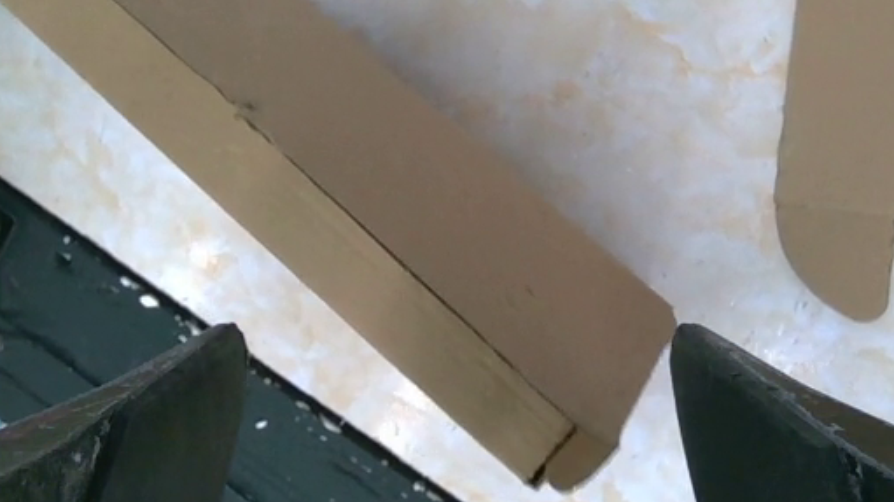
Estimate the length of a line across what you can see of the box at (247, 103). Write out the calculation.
True size ≈ 6.3 cm
Opposite edges: (187, 173), (324, 16)
Apparent size = √((324 − 187)² + (173 − 16)²) = 208 px
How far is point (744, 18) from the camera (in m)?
0.375
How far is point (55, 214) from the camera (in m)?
0.439
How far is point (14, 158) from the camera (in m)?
0.445
